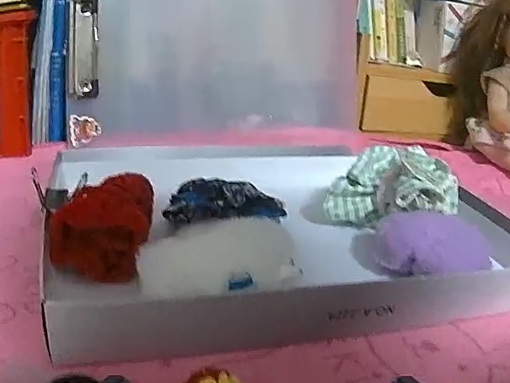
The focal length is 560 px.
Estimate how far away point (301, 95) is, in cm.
60.5
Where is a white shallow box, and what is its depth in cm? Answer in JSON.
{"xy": [343, 296], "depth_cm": 26.6}
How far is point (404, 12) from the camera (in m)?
0.69
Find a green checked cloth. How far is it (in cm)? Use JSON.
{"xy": [385, 179], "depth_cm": 38.3}
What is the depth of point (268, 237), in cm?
28.9
